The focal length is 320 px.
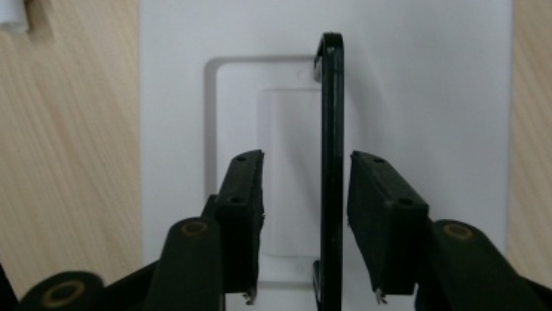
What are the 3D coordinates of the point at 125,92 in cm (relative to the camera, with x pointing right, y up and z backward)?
(-8.5, 3.6, -18.1)

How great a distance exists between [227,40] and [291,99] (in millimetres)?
42

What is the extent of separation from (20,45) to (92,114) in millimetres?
58

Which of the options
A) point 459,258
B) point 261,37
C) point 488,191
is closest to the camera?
point 459,258

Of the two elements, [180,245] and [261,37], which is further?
[261,37]

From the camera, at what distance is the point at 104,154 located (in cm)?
18.4

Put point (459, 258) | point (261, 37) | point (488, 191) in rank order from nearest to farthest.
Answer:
1. point (459, 258)
2. point (261, 37)
3. point (488, 191)

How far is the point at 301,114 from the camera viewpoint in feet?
0.518

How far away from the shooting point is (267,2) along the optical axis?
151 millimetres

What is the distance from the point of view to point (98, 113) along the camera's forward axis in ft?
0.599

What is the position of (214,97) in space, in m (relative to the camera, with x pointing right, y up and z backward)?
(-0.030, 0.029, -0.158)

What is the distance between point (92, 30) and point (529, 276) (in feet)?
0.920

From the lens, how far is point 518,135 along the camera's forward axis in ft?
0.572

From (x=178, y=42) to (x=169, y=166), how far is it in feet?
0.201

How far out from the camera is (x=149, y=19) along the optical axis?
15.4cm

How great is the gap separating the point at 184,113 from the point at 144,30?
0.145 feet

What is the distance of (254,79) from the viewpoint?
0.513ft

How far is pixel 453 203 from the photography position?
174mm

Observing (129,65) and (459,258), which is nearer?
(459,258)

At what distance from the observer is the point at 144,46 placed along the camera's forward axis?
15.5cm

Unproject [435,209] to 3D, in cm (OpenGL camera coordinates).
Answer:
(8.6, -2.9, -17.3)

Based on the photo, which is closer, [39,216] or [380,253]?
[380,253]

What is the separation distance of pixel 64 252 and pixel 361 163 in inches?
7.29
